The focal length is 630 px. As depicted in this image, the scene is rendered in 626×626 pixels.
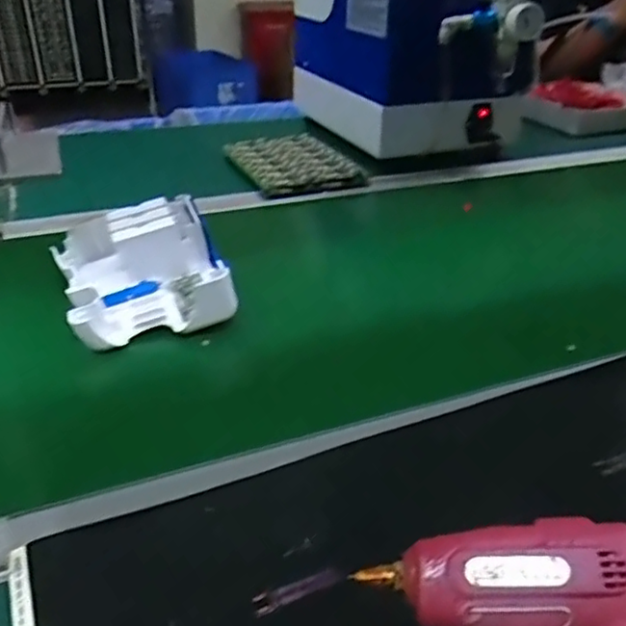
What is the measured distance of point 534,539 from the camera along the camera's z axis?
267 mm

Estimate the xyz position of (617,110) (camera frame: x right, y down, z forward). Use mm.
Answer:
(499, -332, 1025)

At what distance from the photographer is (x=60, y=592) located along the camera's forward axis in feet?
1.093

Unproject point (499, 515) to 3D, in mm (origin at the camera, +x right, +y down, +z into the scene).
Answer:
(181, 197, 609)

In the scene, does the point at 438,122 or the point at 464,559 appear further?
the point at 438,122

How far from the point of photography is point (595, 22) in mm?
1197

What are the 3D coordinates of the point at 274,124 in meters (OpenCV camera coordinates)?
(-0.061, -0.304, 1.012)

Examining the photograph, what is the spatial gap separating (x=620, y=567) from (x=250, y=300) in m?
0.935

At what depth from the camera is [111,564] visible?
1.138ft

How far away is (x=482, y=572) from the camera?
0.262 meters

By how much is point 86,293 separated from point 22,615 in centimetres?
28.0

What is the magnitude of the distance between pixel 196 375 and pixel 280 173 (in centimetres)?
35.2

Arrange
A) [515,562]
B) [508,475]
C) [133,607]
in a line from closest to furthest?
[515,562] → [133,607] → [508,475]

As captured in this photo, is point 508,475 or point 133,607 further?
point 508,475

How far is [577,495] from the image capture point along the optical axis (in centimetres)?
58.0

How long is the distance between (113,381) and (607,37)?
1170 millimetres

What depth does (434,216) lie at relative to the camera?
105.1 cm

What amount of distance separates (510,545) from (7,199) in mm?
724

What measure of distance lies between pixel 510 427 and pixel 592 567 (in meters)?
0.341

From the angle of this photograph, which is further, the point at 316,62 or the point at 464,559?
the point at 316,62

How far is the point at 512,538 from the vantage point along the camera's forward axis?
0.884 feet

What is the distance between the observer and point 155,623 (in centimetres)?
32.6

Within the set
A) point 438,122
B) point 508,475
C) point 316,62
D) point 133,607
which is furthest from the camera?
point 316,62
